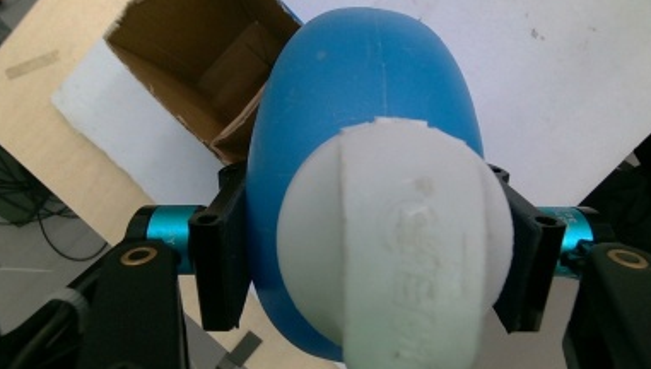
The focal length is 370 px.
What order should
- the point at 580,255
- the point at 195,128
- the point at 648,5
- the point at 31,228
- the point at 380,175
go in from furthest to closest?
1. the point at 31,228
2. the point at 648,5
3. the point at 195,128
4. the point at 580,255
5. the point at 380,175

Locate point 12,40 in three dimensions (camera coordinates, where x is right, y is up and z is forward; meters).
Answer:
(-0.349, 0.161, 0.406)

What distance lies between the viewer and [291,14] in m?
0.231

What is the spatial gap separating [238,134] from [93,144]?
0.844 ft

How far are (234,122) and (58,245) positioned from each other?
1.258 meters

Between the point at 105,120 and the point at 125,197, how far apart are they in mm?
87

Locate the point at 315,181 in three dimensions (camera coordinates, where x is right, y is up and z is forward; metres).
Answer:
(-0.002, 0.000, 0.065)

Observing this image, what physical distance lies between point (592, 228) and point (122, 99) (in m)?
0.432

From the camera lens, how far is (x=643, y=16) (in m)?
0.372

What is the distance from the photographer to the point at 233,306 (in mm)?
83

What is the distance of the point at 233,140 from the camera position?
9.90 inches

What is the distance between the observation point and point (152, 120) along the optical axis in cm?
39.6

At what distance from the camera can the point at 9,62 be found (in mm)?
407

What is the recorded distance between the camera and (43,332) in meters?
0.063

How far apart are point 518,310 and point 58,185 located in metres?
0.480

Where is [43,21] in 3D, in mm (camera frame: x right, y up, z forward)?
(-313, 181, 403)

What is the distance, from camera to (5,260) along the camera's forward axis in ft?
3.882

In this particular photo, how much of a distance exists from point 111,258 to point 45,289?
144.8cm

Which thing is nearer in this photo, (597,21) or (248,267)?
(248,267)

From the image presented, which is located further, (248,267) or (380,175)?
(248,267)

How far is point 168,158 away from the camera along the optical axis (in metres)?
0.399

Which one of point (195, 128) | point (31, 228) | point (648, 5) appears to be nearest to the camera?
point (195, 128)
